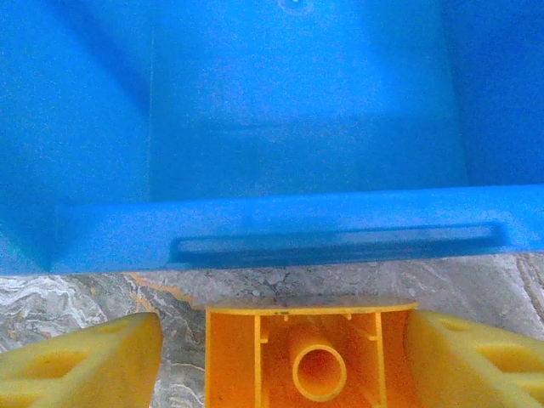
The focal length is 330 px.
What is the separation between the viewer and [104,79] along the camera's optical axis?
102 millimetres

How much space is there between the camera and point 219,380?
0.097 metres

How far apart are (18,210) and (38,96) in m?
0.027

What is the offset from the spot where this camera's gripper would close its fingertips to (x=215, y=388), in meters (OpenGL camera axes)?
(-0.019, -0.019, -0.003)

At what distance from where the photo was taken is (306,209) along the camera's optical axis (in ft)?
0.245

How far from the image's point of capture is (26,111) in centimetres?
6.9

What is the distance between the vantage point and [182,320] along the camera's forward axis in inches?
4.86

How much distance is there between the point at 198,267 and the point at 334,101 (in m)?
0.092

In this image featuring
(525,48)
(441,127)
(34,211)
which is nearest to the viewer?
(34,211)

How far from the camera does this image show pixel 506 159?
108 mm

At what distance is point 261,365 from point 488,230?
6.2 cm

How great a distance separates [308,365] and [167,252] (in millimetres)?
52

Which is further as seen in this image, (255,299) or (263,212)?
(255,299)

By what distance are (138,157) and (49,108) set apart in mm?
47

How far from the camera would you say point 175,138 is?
13.4 cm

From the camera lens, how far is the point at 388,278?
126 millimetres

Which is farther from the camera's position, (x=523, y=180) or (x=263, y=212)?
(x=523, y=180)

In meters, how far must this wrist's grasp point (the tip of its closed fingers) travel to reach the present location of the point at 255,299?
0.033

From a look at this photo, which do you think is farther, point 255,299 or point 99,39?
point 255,299

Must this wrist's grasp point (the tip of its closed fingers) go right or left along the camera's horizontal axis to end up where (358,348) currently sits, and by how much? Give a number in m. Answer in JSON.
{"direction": "right", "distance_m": 0.022}

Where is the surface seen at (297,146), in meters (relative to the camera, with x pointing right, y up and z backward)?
(0.008, 0.023, -0.133)

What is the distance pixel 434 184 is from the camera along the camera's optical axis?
0.128 m

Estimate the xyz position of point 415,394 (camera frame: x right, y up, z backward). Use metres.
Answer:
(0.040, -0.054, -0.094)

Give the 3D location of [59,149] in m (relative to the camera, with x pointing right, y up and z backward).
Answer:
(-0.052, 0.013, -0.078)

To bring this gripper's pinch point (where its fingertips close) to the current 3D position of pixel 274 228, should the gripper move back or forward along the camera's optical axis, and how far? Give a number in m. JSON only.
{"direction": "back", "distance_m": 0.019}

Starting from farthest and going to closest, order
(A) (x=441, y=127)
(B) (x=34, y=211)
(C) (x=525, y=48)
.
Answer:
(A) (x=441, y=127), (C) (x=525, y=48), (B) (x=34, y=211)

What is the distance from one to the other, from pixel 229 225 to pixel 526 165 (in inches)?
3.61
